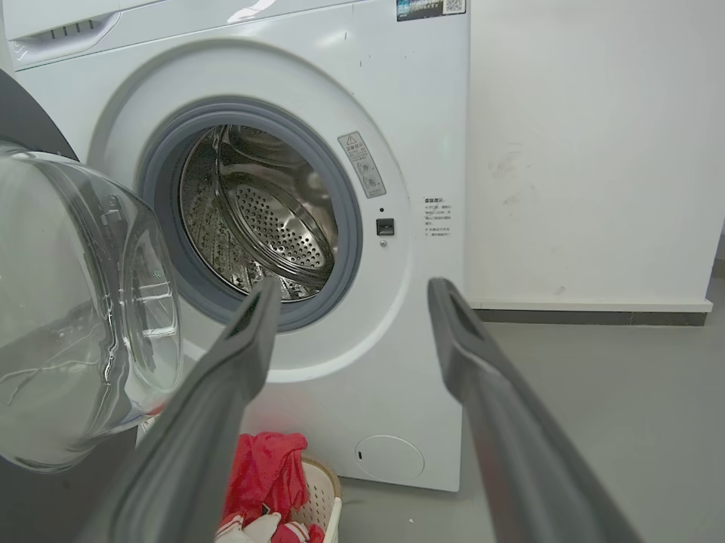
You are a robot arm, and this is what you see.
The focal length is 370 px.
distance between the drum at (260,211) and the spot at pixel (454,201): 59.8cm
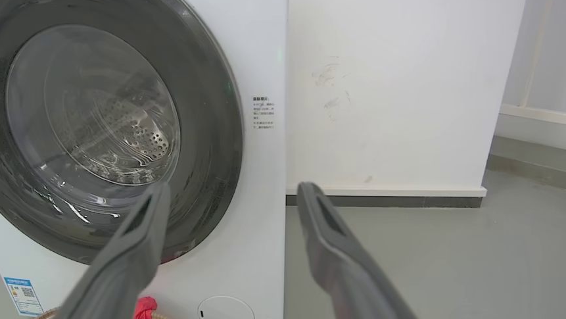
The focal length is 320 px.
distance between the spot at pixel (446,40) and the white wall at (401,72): 13.7cm
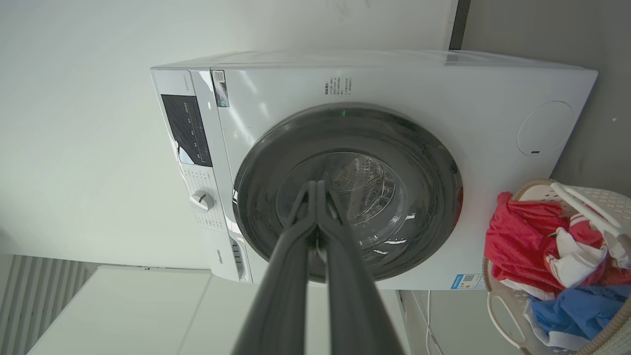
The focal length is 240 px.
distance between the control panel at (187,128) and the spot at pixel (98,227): 152.3cm
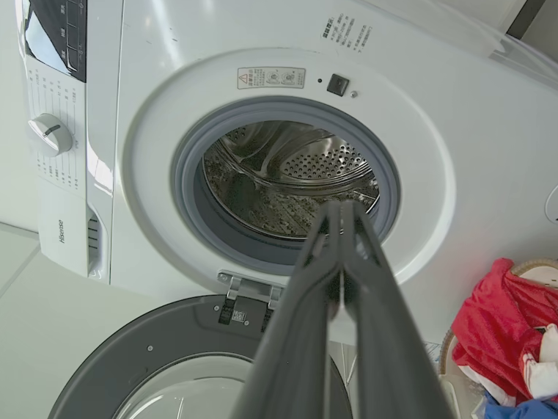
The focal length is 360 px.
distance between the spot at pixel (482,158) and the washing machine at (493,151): 1.6cm
